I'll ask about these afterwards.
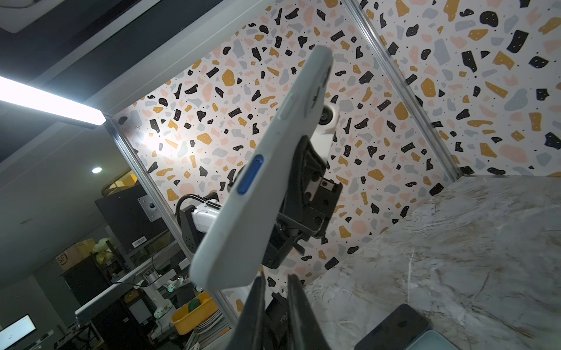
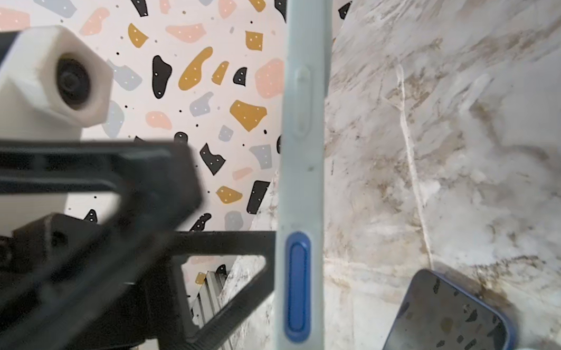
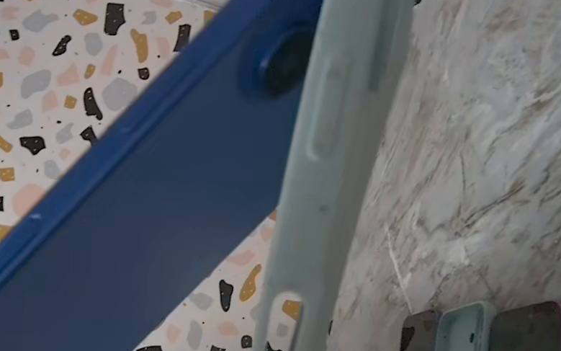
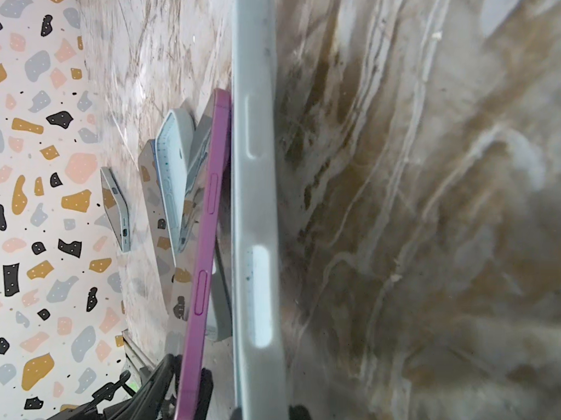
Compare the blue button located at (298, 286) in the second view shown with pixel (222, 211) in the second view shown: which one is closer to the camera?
the blue button located at (298, 286) in the second view shown
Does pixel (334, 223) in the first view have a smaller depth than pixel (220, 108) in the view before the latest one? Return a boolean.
false
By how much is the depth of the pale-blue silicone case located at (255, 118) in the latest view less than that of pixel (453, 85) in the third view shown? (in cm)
47.9 centimetres
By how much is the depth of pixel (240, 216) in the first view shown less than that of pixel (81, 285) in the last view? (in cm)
60.3 centimetres
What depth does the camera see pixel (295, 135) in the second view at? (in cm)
8.3 centimetres
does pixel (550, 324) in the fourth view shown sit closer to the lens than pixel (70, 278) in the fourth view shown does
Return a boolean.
true
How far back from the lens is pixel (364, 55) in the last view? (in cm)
11.7 centimetres
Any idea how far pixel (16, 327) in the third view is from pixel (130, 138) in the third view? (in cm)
4.9 centimetres
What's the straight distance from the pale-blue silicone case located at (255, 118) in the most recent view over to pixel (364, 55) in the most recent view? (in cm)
4.5 centimetres
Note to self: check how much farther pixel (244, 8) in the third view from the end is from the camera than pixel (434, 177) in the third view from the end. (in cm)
23.5 centimetres
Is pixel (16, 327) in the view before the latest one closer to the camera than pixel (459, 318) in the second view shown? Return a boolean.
true
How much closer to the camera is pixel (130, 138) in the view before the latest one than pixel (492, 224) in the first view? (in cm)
38.2 centimetres
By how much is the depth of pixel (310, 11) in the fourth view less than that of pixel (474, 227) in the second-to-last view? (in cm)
29.9 centimetres
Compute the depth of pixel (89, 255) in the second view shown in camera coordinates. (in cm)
7.0 centimetres
